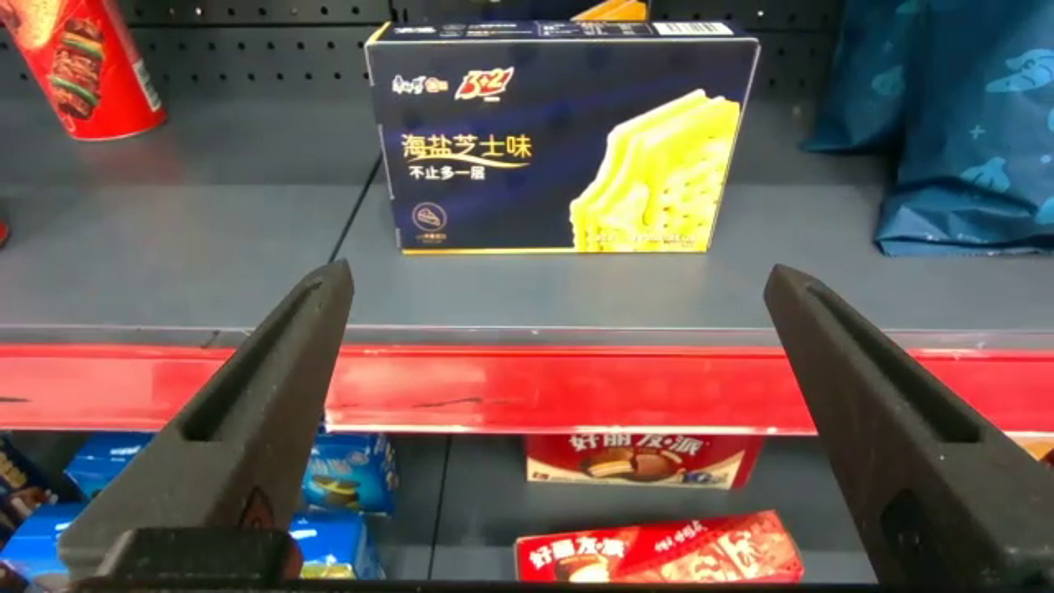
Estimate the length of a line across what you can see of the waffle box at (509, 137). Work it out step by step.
True span: about 20.4 cm
Edges: (381, 137), (735, 137)
Apparent span = 735 - 381 = 354 px
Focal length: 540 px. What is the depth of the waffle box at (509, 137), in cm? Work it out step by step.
Depth = focal length * true span / apparent span = 540 * 20.4 / 354 = 31.1 cm
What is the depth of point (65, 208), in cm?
38.8
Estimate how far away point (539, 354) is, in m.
0.292
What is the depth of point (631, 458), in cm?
72.7
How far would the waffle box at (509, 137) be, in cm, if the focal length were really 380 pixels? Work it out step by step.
Depth = focal length * true span / apparent span = 380 * 20.4 / 354 = 21.9 cm
